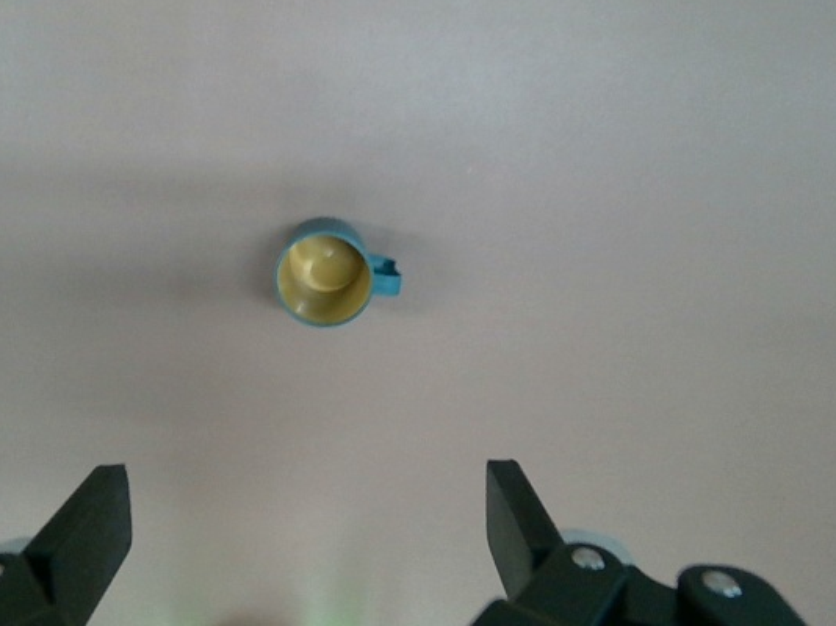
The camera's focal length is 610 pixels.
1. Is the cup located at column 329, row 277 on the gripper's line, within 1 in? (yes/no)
yes
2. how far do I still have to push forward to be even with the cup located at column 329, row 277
The cup located at column 329, row 277 is 41.7 cm ahead.
